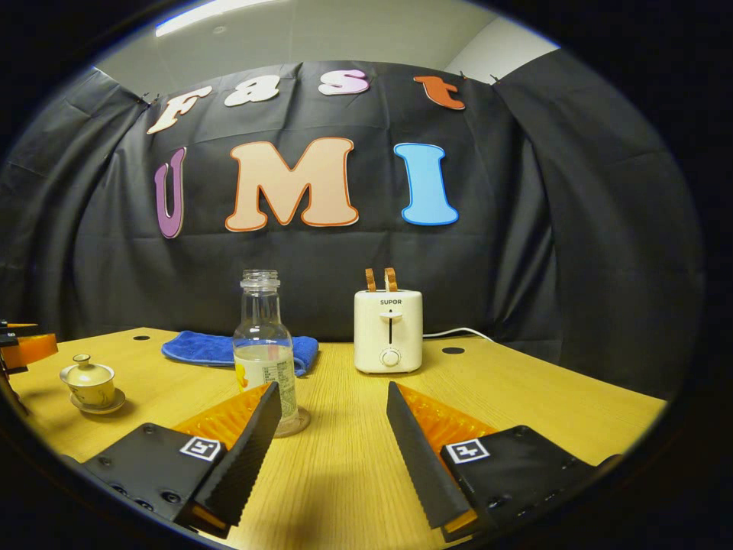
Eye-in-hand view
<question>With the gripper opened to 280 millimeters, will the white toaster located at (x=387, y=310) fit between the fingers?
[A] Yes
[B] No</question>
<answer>A</answer>
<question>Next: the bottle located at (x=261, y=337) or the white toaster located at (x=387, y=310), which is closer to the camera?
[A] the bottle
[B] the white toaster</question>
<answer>A</answer>
